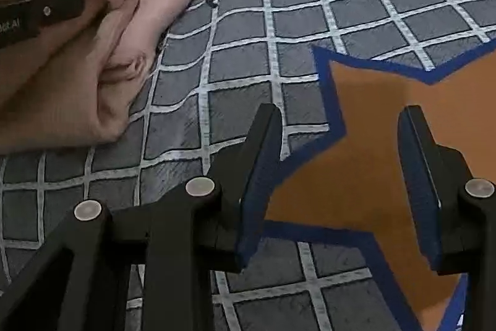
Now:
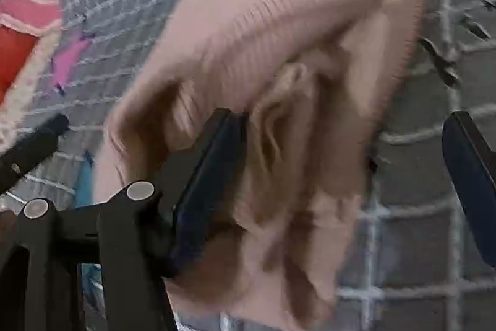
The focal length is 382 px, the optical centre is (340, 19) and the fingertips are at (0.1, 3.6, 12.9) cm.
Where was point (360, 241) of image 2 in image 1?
[146, 87]
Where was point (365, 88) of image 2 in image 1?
[157, 7]
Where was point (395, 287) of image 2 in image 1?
[166, 105]
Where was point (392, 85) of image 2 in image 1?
[177, 8]
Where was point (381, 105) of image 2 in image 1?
[168, 19]
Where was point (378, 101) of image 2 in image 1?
[166, 16]
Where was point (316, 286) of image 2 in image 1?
[115, 112]
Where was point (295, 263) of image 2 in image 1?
[103, 101]
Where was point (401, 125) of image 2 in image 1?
[180, 30]
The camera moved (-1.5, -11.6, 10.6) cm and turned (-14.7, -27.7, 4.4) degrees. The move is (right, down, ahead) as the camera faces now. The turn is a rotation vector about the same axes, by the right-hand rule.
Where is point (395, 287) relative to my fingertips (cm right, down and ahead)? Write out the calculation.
In image 1: (166, 105)
Lens distortion: too large to triangulate
Depth by eye ≈ 13.0 cm
Right of the camera ≈ 2.3 cm
Down from the camera ≈ 11.2 cm
Offset = (right, down, depth) − fingertips = (2.3, 11.2, 13.0) − (0.1, 3.6, 12.9) = (2.2, 7.6, 0.1) cm
Between the fingers? no
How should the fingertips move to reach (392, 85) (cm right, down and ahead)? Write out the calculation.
In image 1: (177, 8)
Lens distortion: large, but it mostly cancels out here
With the camera's turn undone = (177, 8) rotated by (14.7, 27.7, -4.4) degrees = (365, -85)
Disparity in y = -85 − 85 = -170 px
Pixels from centre = -85 − 19 = -104 px
Depth = (focal length × move down − pixels from centre × move ahead) ÷ disparity = (382 × (-11.6) − (-104) × 10.6) ÷ (-170) = (-4431.2 − (-1102.4)) ÷ (-170) = -3328.8 ÷ (-170) = 19.6 cm
Right of the camera = (x − centre x) × depth ÷ focal length = (392 − 340) × 19.6 ÷ 382 = 2.7 cm
Down from the camera = (y − centre y) × depth ÷ focal length = (85 − 19) × 19.6 ÷ 382 = 3.4 cm
Offset = (right, down, depth) − fingertips = (2.7, 3.4, 19.6) − (0.1, 3.6, 12.9) = (2.6, -0.2, 6.7) cm
Between the fingers? no
